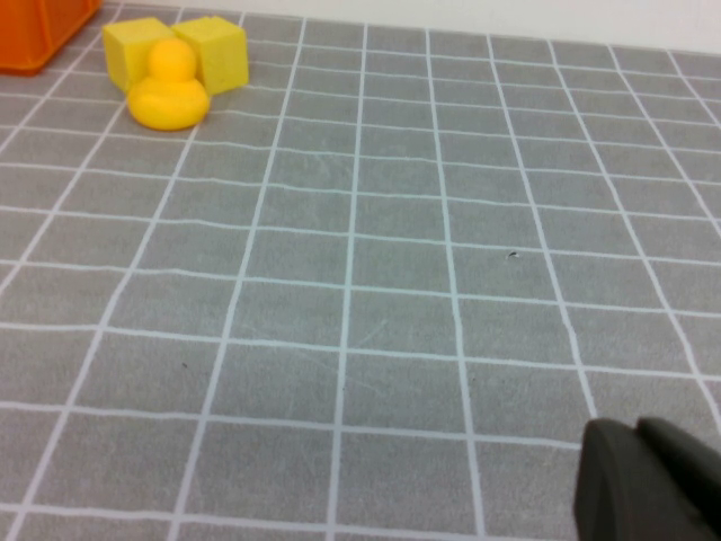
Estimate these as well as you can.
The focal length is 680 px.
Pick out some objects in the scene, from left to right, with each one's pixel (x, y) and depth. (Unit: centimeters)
1. yellow cube: [127, 44]; 42.0 cm
2. yellow rubber duck: [170, 98]; 40.9 cm
3. yellow cube: [220, 45]; 44.4 cm

